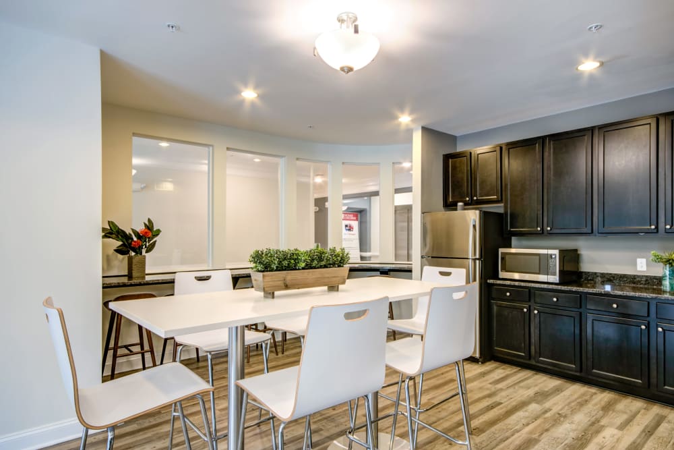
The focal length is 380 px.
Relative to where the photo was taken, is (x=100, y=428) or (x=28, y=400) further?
(x=28, y=400)

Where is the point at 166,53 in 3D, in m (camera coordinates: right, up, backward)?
(-1.17, 1.18, -2.65)

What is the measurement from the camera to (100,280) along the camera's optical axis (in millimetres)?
2584

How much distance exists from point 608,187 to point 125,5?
12.6 feet

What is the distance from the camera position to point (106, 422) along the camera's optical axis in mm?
1307

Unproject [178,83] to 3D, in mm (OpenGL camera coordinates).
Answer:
(-1314, 1166, -3186)

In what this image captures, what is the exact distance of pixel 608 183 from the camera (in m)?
3.35

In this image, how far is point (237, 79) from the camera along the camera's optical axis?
10.1ft

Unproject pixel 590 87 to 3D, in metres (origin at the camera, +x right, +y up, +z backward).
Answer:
(2.15, 1.17, -3.27)

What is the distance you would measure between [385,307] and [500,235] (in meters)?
3.00

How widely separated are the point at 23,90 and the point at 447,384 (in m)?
3.69

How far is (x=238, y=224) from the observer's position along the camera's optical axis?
4.62 metres

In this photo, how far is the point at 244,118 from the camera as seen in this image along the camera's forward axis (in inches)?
163

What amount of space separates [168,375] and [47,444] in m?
1.34

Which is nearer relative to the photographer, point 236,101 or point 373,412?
point 373,412

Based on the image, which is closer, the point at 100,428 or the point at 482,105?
the point at 100,428

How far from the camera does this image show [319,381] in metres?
1.36

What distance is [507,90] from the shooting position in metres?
3.31

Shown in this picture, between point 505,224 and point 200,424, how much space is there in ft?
11.1

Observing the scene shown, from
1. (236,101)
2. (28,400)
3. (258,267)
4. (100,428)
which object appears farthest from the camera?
(236,101)

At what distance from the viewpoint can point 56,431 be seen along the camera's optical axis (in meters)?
2.35

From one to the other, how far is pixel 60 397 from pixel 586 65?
13.8 ft

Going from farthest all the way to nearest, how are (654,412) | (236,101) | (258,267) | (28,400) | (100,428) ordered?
1. (236,101)
2. (654,412)
3. (28,400)
4. (258,267)
5. (100,428)
